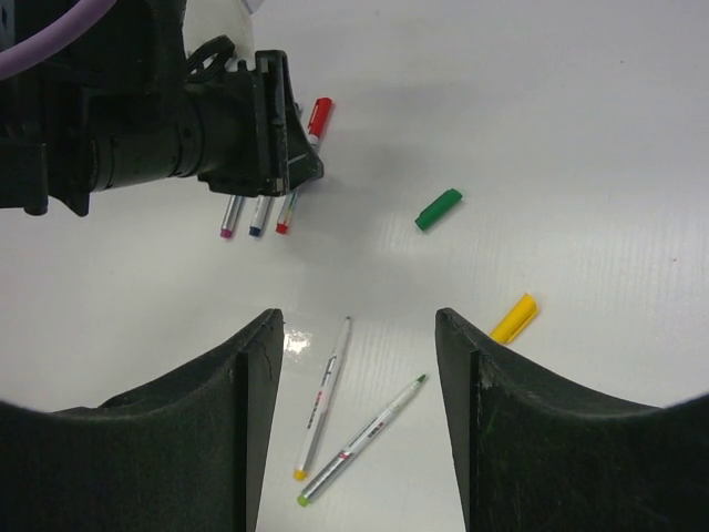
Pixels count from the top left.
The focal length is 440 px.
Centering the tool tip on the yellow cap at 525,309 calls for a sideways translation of 11.6 cm to the right.
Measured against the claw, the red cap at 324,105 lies left.
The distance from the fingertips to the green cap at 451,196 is 22.4 cm.
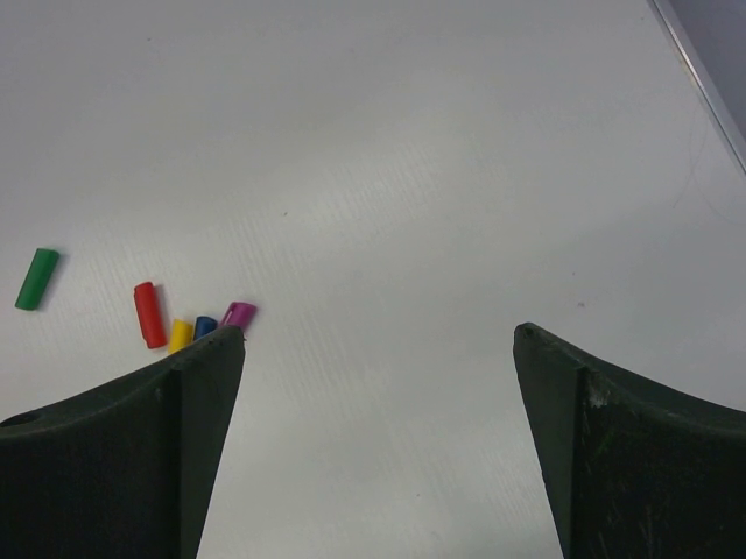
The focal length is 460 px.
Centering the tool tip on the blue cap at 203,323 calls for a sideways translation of 11.1 cm to the left.
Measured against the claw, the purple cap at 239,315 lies left.
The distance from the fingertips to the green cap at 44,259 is 26.1 cm.
